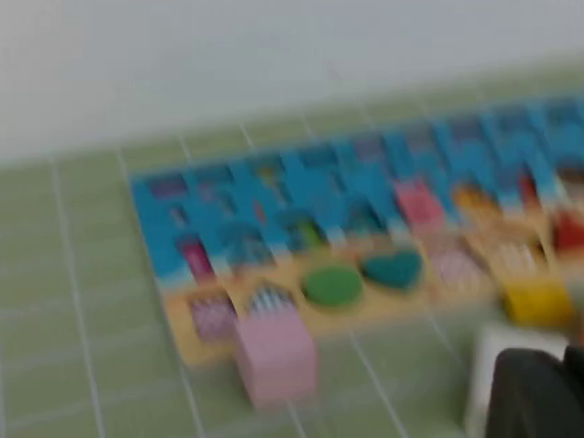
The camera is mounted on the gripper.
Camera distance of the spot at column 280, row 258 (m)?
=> 0.538
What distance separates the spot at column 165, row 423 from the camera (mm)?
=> 436
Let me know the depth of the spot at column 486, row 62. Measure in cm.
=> 76.3
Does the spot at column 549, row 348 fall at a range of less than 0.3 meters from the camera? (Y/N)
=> N
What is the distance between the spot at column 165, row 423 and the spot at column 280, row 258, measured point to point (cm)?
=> 14.3
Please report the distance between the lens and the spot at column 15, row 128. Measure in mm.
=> 626
